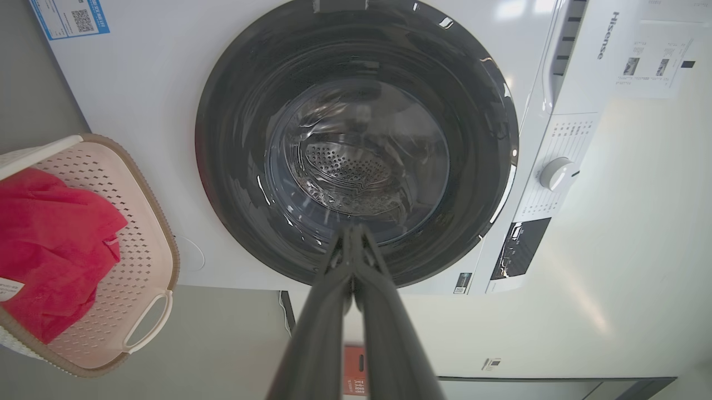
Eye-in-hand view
Is the spot at <462, 285> farther from the camera than the spot at <513, 77>? Format: JSON

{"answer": true}

How far would I have to move to get from the spot at <102, 365> to the spot at <174, 259> in a straight line, in cm? Format: JSON

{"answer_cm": 17.4}

Pick the nearer of the spot at <422, 20> and the spot at <470, 204>. Format: JSON

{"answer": "spot at <422, 20>"}

In this picture, how far from the camera is the spot at <174, 259>, in cm? Format: JSON

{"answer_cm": 47.5}

